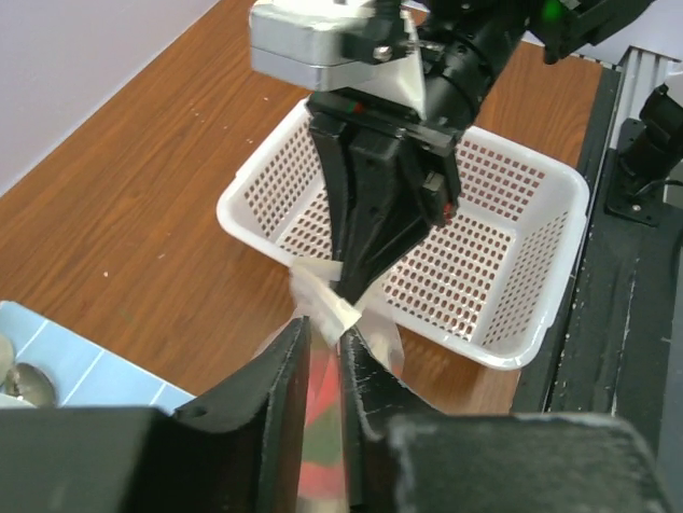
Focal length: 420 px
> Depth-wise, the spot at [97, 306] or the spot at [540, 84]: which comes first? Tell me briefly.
The spot at [97, 306], I think.
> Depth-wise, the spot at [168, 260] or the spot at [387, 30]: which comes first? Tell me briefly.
The spot at [387, 30], I think.
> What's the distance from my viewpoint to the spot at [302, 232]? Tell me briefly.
Estimated at 54.5 cm.
